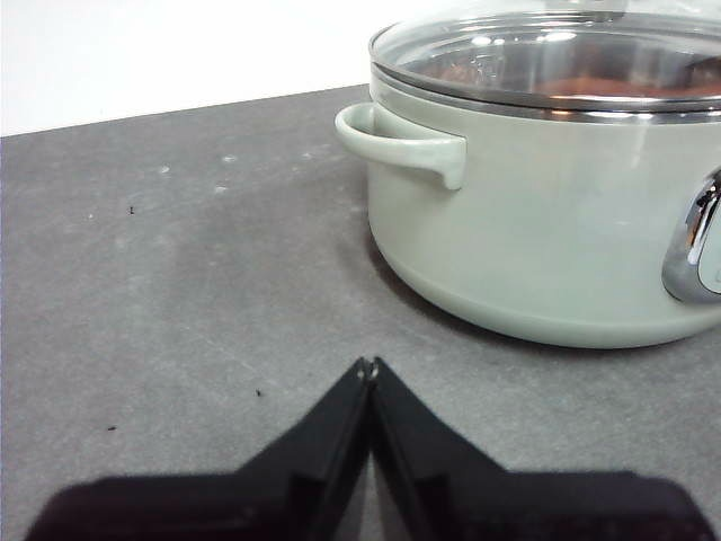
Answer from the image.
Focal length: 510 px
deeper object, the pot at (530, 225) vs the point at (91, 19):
The point at (91, 19).
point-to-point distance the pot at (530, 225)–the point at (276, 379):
0.155 meters.
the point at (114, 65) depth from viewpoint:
0.640 meters.
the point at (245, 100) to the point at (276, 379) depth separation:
0.431 meters.
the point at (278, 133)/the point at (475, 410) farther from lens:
The point at (278, 133).
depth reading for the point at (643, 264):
0.224 meters.
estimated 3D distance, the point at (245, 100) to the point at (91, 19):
0.198 meters.
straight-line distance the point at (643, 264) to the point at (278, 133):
0.461 meters.
